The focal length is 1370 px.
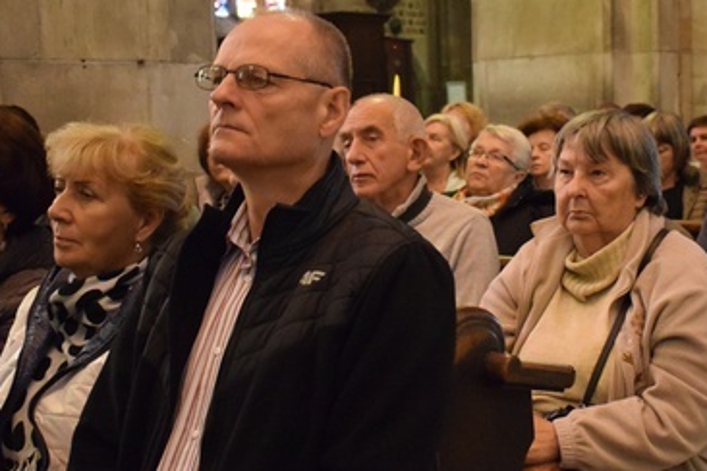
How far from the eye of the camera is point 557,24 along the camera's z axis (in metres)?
8.83

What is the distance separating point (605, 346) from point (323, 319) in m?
1.09

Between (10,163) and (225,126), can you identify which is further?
(10,163)

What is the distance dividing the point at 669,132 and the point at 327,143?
4033mm

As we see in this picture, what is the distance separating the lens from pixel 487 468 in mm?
2256

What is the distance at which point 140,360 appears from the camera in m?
2.16

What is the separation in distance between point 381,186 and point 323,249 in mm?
1884

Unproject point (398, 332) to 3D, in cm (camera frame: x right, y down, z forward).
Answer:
(6, 14, 192)

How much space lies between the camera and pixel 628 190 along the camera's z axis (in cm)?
293

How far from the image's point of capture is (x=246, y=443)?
191cm

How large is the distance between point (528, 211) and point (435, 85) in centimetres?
1562

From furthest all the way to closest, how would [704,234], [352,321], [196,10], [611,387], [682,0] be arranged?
1. [682,0]
2. [196,10]
3. [704,234]
4. [611,387]
5. [352,321]

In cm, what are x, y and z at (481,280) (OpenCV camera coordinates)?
(35, 13, 376)

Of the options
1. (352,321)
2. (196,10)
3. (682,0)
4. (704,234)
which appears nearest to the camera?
(352,321)

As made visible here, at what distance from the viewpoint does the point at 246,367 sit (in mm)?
1952

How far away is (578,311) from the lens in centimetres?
293

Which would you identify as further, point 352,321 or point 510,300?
point 510,300

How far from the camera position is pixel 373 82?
15741 millimetres

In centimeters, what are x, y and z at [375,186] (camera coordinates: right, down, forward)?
(6, -14, 387)

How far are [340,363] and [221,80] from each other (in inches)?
19.0

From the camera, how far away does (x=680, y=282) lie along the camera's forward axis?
2761 millimetres

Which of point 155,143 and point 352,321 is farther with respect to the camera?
point 155,143

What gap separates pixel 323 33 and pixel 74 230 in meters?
0.91
